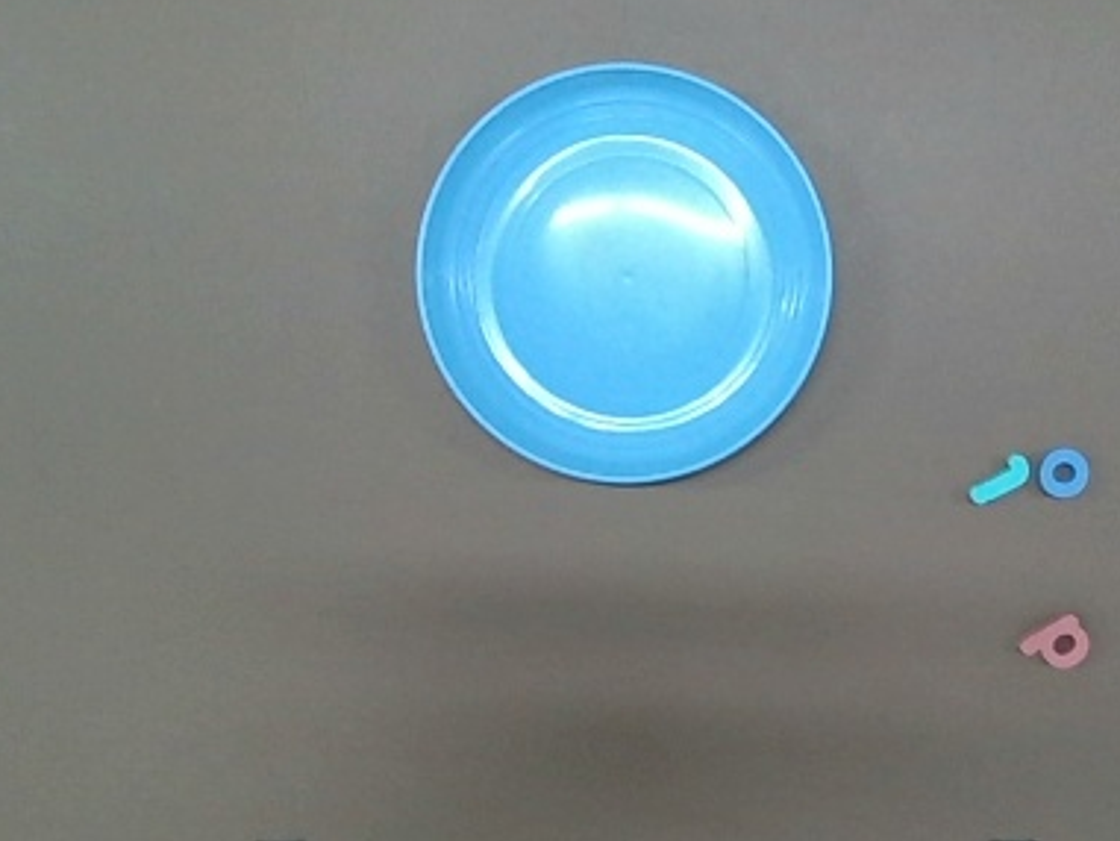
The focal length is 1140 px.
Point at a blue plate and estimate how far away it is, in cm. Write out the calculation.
Location: (627, 245)
Endpoints: (624, 66), (624, 480)
Apparent size = 480 - 66 = 414 px
True size ~ 19.6 cm
Depth = focal length * true size / apparent size = 1140 * 19.6 / 414 = 54.0 cm
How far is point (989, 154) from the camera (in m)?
0.558
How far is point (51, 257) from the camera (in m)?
0.561
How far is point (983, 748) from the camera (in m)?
0.584
